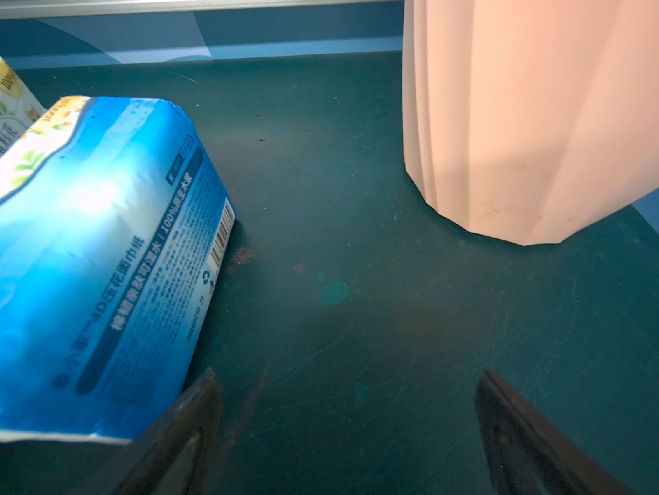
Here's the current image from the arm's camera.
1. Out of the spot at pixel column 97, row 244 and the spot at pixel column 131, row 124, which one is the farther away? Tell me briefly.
the spot at pixel column 131, row 124
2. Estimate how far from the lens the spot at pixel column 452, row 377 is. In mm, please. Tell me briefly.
The depth is 151 mm.
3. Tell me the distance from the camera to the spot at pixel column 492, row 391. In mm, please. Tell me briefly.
Roughly 81 mm.
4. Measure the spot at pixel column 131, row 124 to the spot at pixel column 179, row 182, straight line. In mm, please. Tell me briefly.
Just about 30 mm.
